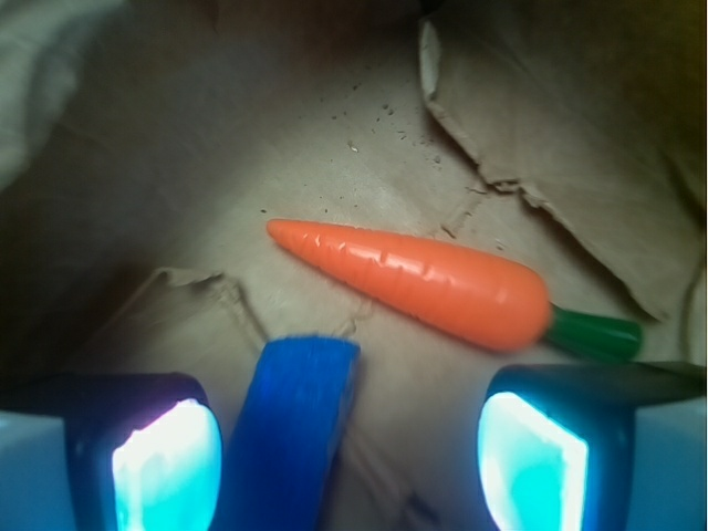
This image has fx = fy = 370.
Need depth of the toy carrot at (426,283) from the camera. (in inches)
About 4.5 in
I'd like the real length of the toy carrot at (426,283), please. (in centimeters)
About 12.2 cm
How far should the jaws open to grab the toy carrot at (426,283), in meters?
About 0.027 m
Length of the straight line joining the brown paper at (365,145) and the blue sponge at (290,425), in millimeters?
About 104 mm
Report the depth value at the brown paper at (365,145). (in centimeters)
About 14.2 cm
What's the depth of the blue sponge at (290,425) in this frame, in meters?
About 0.095 m
